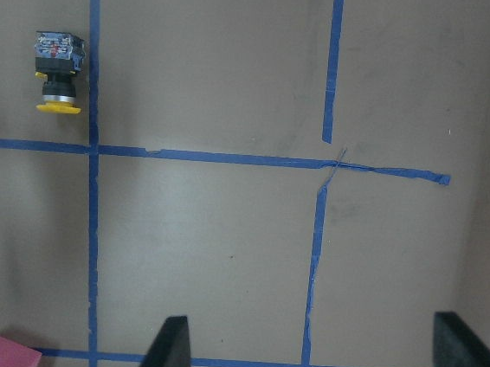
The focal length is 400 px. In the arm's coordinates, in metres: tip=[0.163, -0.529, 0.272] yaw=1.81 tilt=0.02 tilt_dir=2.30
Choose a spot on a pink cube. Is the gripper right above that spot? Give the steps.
Pink cube: at (20, 359)
Going straight down, the gripper lands at: (288, 208)
Gap right in the picture ≈ -0.297 m
Gap up in the picture ≈ -0.157 m
Picture right, in the arm's axes = (cos(yaw), sin(yaw)) = (cos(1.81), sin(1.81)) = (-0.237, 0.972)
Picture up, in the arm's axes = (-sin(yaw), cos(yaw)) = (-0.972, -0.237)
Move = gap right · picture right + gap up · picture up = -0.297 · (-0.237, 0.972) + (-0.157) · (-0.972, -0.237) = (0.223, -0.251) m
Goal = tip + move = (0.163, -0.529) + (0.223, -0.251) = (0.386, -0.780) m
Distance to move = √(0.223² + (-0.251)²) = 0.336 m
Lined up (within 0.02 m)? 0.336 ≥ 0.02, so no
